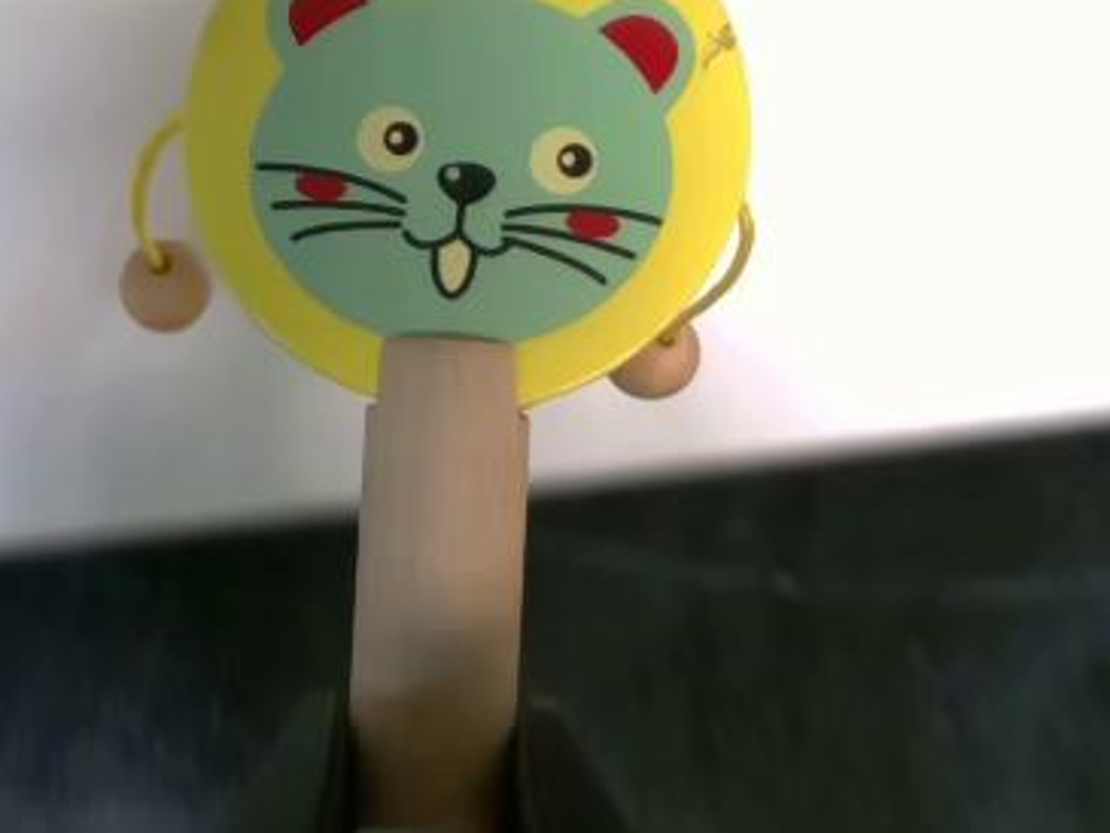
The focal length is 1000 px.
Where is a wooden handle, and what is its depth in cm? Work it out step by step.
Position in the image: (445, 469)
Edge pixels: (353, 637), (517, 647)
Apparent size = √((517 - 353)² + (647 - 637)²) = 164 px
True size ≈ 1.5 cm
Depth = focal length × true size / apparent size = 1000 × 1.5 / 164 = 9.1 cm
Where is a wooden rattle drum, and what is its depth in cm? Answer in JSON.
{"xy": [466, 123], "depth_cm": 8.7}
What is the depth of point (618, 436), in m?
0.17
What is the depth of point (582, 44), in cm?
8.7
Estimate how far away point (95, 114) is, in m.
0.16
